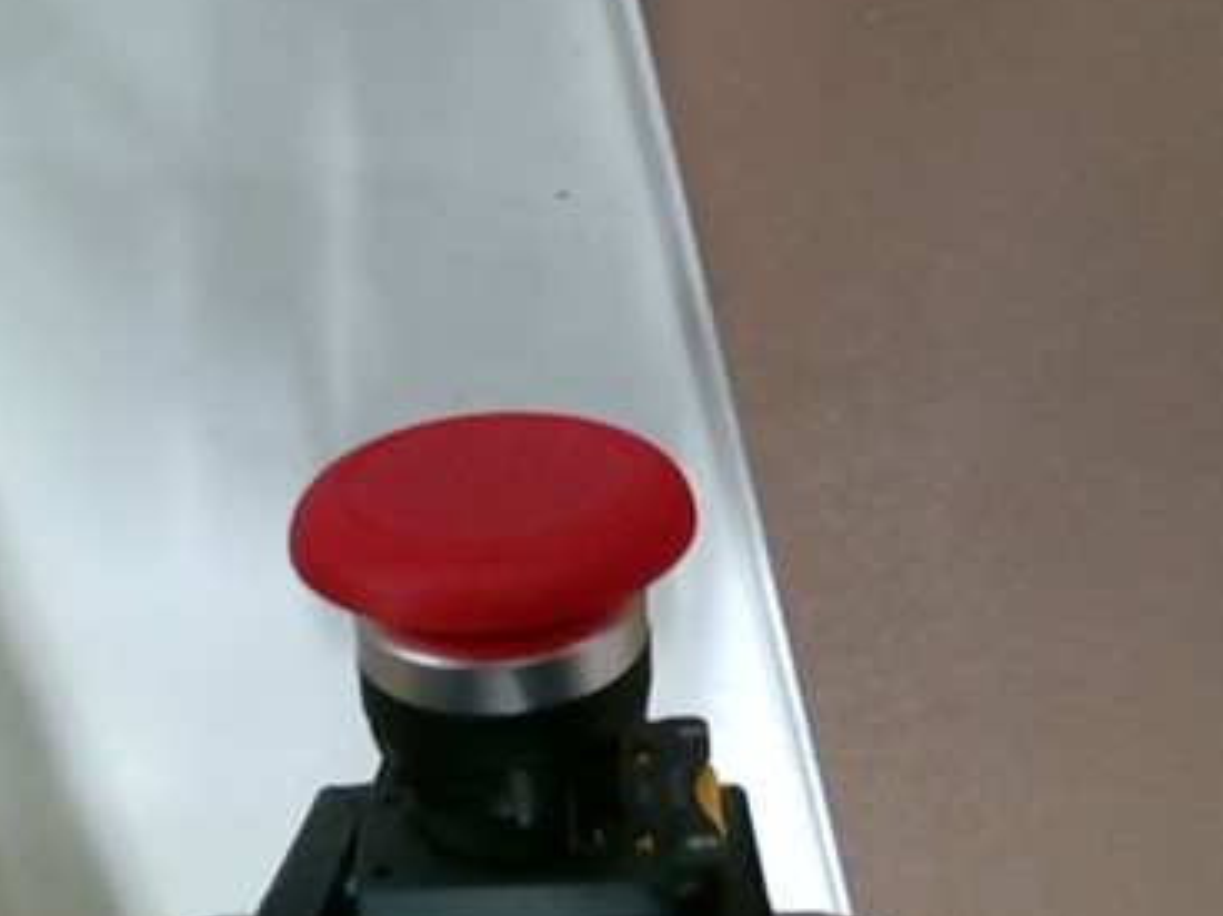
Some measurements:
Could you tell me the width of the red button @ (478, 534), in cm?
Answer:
3.9 centimetres
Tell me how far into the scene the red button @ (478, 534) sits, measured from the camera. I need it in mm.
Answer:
123 millimetres
